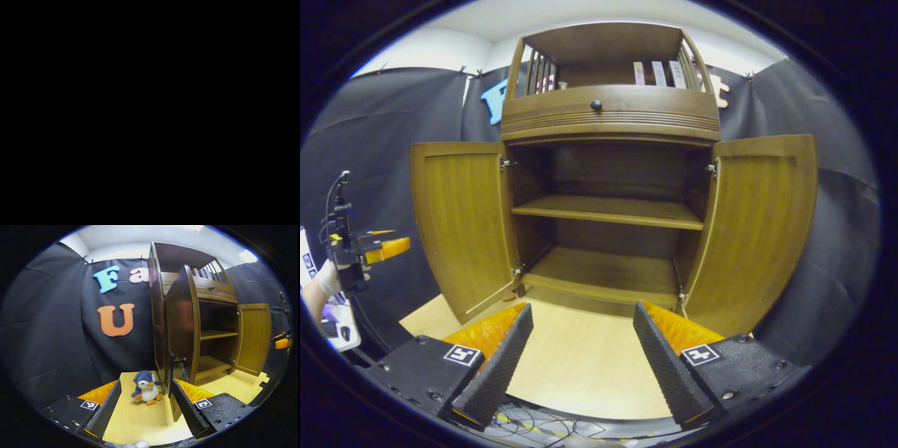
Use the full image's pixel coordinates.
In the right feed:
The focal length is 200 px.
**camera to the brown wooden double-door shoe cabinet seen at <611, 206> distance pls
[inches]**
Maybe 20.0 inches.

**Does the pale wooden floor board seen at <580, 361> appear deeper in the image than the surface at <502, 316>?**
yes

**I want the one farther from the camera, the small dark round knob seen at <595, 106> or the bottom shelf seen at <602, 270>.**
Probably the bottom shelf.

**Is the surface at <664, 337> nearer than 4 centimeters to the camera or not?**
no

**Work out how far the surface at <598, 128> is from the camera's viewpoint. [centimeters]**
Around 35.1 centimeters.

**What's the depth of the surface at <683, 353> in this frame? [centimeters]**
Estimated at 6.7 centimeters.

